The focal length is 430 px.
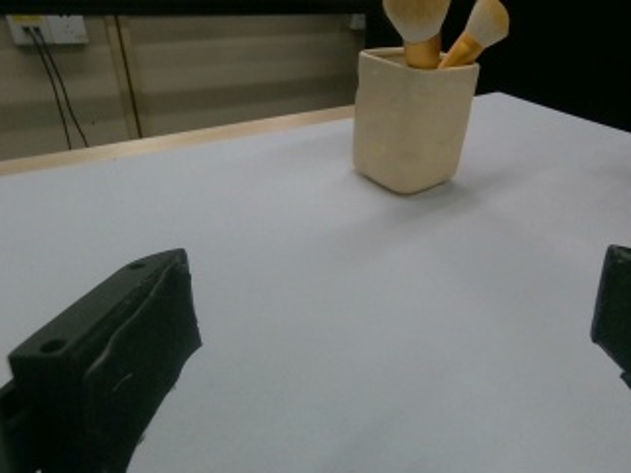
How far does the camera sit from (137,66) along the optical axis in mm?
1410

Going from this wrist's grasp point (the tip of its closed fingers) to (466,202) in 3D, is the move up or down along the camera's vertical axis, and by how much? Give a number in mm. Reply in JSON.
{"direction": "up", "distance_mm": 38}

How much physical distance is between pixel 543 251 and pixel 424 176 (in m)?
0.114

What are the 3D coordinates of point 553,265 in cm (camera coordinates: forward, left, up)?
(29.5, -17.2, -2.1)

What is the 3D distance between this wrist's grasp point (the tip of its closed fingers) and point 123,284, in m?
0.063

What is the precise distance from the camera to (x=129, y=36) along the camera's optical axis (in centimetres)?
135.8

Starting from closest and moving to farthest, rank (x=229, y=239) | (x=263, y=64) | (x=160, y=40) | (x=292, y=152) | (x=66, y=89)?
1. (x=229, y=239)
2. (x=292, y=152)
3. (x=66, y=89)
4. (x=160, y=40)
5. (x=263, y=64)

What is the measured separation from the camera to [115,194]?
1.189 ft

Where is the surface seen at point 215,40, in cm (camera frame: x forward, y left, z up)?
(151.6, 34.3, 68.3)

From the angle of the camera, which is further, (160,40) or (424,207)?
(160,40)

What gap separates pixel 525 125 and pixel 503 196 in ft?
0.761

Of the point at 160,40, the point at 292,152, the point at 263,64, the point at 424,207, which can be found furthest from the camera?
the point at 263,64

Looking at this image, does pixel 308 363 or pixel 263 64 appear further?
pixel 263 64

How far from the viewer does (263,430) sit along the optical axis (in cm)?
18.8

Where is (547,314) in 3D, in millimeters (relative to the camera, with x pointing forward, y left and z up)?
(252, -143, -48)

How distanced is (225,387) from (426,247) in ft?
0.571

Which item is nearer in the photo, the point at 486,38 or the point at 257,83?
the point at 486,38

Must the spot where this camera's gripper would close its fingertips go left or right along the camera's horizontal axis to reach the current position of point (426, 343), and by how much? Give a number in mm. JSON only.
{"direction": "right", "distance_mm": 42}

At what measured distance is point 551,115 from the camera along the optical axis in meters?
0.598

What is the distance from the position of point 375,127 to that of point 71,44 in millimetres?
1261

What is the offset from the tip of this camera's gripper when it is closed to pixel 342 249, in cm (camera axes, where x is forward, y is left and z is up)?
(19.2, 0.0, -0.2)

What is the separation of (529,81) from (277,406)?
999 millimetres

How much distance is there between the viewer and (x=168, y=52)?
1.448 meters

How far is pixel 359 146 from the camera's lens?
0.385m

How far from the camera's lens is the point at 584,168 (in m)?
0.440

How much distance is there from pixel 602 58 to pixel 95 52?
1.335m

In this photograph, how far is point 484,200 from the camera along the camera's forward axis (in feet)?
1.229
